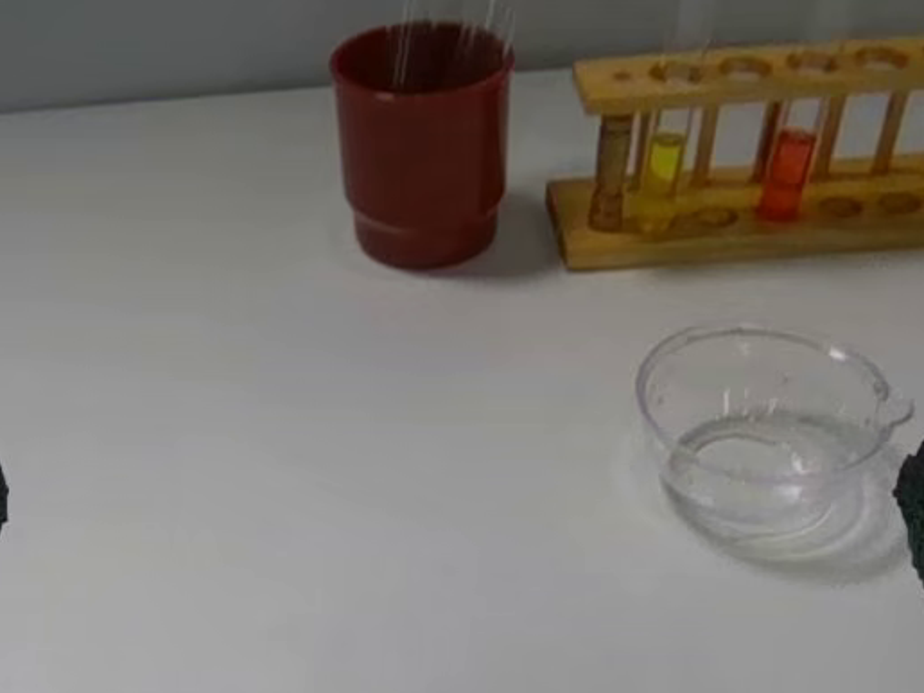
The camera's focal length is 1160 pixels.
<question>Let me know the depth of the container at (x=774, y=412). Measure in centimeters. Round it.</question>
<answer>45 centimeters</answer>
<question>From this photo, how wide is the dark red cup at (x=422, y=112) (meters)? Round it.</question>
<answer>0.07 meters</answer>
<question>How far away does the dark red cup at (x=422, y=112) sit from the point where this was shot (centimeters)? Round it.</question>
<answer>49 centimeters</answer>
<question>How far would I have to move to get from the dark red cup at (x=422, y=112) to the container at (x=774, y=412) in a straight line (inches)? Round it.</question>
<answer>7 inches</answer>
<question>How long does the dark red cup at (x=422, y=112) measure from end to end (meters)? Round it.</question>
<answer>0.11 meters</answer>
